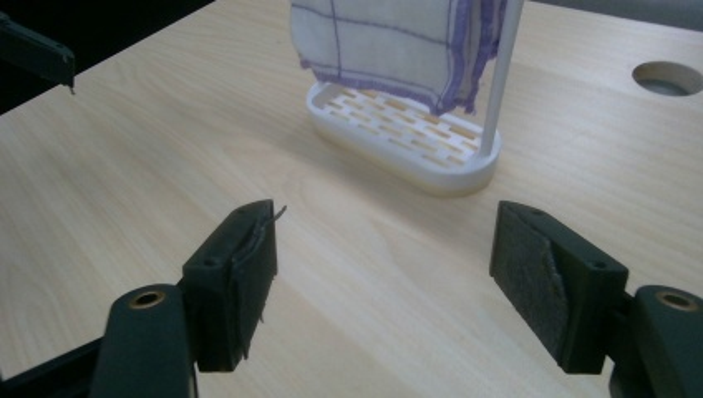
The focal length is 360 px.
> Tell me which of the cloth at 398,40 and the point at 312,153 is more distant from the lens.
point at 312,153
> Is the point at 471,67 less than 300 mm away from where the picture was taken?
yes
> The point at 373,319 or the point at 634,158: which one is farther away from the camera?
point at 634,158
